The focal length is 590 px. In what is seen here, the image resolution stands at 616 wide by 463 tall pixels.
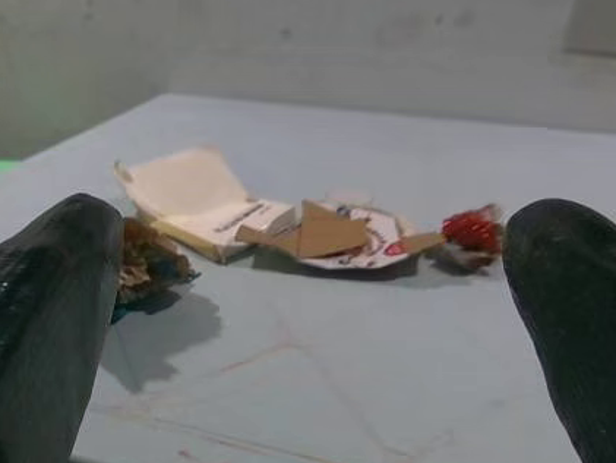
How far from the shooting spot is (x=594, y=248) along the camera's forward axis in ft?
0.272

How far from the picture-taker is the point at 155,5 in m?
0.948

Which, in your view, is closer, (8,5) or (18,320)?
(18,320)

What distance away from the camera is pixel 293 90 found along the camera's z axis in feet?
3.174

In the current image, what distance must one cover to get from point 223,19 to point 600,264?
0.947 metres

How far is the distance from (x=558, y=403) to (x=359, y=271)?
1.272 ft

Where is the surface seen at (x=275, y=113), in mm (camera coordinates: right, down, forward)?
(-52, -186, 924)

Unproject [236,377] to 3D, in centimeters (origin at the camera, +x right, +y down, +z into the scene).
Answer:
(-4.3, 8.6, 35.2)

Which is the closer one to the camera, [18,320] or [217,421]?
[18,320]

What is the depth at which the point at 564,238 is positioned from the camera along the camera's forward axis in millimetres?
88

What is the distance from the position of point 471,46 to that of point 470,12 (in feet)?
0.165

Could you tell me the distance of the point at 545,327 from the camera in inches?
3.65

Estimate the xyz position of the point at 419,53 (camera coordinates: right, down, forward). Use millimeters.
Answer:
(173, -278, 923)

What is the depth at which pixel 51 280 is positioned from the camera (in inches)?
2.73

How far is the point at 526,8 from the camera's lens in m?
0.884

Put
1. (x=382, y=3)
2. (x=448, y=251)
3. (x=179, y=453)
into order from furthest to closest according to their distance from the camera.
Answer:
(x=382, y=3), (x=448, y=251), (x=179, y=453)

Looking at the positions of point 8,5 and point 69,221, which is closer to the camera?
point 69,221

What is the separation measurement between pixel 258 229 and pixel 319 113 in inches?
18.74

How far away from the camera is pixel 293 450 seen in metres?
0.307

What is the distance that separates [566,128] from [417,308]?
2.069 ft

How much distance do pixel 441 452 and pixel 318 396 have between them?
0.071 metres

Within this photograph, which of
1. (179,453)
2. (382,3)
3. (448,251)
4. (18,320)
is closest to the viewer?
(18,320)

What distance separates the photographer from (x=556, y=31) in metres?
0.890
